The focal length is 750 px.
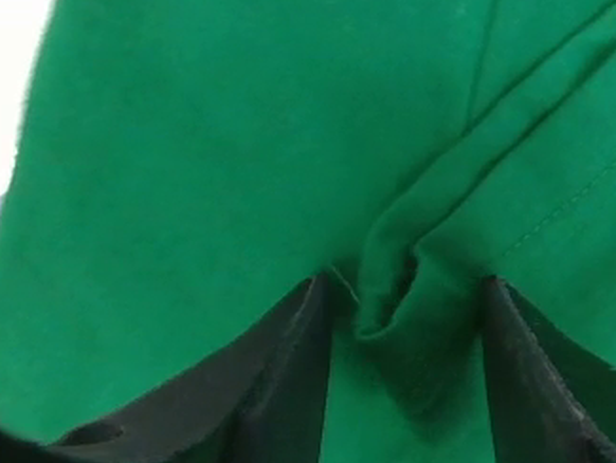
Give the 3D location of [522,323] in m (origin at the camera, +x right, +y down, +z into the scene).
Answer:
(0.033, 0.014, 0.111)

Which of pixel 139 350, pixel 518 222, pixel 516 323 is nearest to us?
pixel 516 323

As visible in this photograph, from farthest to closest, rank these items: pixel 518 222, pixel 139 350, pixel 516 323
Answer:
pixel 139 350, pixel 518 222, pixel 516 323

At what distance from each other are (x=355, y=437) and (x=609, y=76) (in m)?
0.09

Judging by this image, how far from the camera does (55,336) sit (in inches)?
6.37

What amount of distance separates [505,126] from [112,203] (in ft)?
0.25

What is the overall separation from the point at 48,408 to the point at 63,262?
0.04 meters

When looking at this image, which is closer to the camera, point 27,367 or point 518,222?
point 518,222

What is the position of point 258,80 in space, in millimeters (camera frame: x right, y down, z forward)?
(-9, -27, 135)

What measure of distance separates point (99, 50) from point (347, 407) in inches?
3.40

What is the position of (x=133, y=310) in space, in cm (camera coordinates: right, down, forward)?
(-3.5, 1.6, 15.8)

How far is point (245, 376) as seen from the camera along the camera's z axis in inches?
3.75

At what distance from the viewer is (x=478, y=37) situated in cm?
12.9

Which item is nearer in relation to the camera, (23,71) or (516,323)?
(516,323)

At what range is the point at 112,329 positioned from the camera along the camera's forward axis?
160 mm

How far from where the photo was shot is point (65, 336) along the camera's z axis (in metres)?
0.16

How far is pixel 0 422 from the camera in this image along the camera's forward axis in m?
0.17

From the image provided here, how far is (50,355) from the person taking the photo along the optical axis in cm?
16.4

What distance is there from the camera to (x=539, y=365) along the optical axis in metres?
0.09

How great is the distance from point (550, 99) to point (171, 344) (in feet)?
0.30

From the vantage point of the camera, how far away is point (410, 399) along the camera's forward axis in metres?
0.16

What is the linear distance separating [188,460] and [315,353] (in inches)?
2.52

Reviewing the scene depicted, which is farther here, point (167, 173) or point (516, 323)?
point (167, 173)
